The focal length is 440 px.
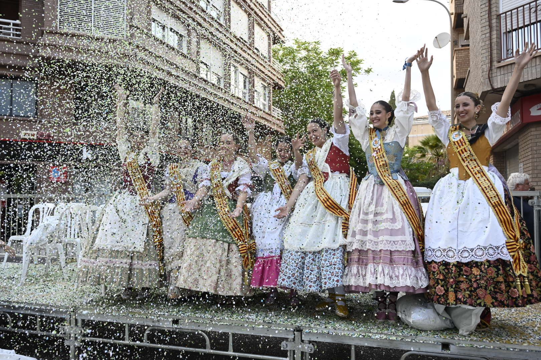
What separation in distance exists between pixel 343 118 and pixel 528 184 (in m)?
3.00

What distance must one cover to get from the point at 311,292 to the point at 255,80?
597cm

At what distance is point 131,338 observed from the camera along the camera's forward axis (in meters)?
4.20

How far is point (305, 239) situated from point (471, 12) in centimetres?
983

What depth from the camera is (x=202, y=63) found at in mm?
12008

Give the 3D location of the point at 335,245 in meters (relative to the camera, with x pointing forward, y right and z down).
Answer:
(3.77, 0.56, 0.56)

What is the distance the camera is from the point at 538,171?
8711 millimetres

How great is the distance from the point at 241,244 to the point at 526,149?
787 centimetres

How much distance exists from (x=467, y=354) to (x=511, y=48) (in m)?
8.14

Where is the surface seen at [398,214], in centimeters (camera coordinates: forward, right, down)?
(358, 104, 28)

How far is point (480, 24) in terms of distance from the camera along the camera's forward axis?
9578 millimetres

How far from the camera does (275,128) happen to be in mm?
7914

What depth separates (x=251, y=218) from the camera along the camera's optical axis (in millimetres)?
4562

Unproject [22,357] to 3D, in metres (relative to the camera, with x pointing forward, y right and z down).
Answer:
(3.21, -1.82, 1.31)

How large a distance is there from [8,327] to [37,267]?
3.71m

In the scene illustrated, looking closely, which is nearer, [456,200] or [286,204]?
[456,200]

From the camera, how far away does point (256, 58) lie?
32.5 ft

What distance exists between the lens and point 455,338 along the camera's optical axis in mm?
3002

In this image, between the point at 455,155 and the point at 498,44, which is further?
the point at 498,44

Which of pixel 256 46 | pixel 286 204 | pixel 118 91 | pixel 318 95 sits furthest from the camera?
pixel 256 46

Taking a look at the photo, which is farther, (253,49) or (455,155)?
(253,49)

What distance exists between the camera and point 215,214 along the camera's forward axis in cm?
434

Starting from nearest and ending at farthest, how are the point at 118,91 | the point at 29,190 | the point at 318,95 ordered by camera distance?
the point at 118,91 < the point at 318,95 < the point at 29,190
